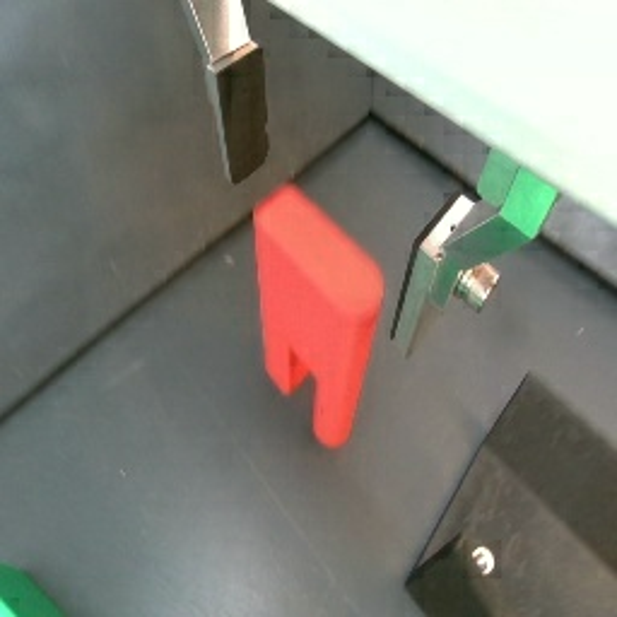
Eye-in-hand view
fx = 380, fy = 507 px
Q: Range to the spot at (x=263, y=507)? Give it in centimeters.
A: 20.7 centimeters
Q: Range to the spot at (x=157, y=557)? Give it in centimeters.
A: 19.5 centimeters
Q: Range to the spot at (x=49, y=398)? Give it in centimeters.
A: 23.3 centimeters
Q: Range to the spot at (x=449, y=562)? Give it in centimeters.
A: 13.8 centimeters
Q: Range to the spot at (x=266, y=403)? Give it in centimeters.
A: 23.4 centimeters
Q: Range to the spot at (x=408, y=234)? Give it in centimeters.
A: 30.1 centimeters
